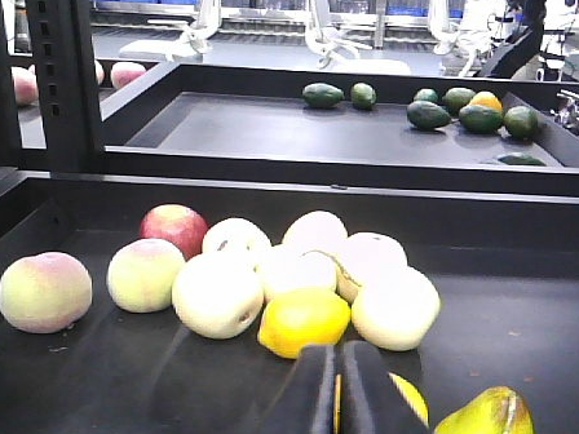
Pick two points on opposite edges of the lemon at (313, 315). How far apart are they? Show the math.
Physical span ≈ 8.8 cm
Edge pixels: (258, 337), (346, 303)
Span in pixels = √((346 - 258)² + (337 - 303)²) = 94 px
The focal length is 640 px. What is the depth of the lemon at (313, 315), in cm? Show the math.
Depth = focal length × physical span / span in pixels = 640 × 8.8 / 94 = 59.9 cm
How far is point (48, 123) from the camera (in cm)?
81.7
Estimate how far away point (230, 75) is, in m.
1.564
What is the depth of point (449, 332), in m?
0.652
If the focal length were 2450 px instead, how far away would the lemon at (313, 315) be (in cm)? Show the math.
Depth = focal length × physical span / span in pixels = 2450 × 8.8 / 94 = 229.4 cm
